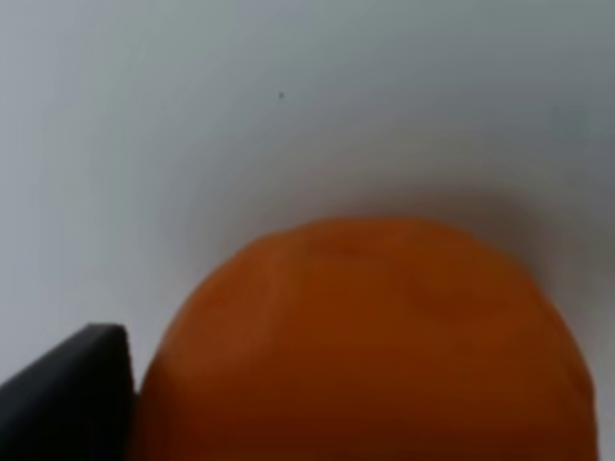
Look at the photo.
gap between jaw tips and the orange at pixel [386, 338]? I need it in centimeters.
2.0 cm

